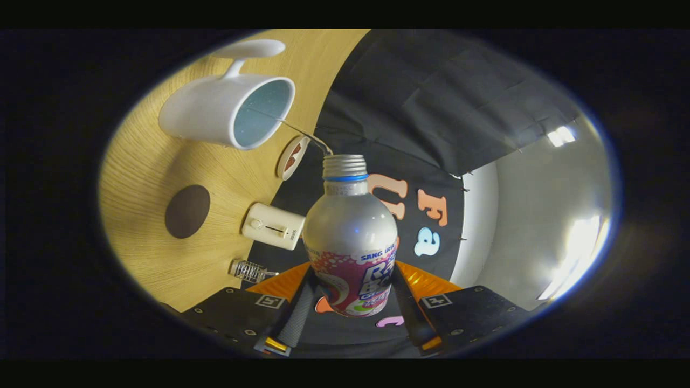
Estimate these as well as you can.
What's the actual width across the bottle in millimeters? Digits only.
59
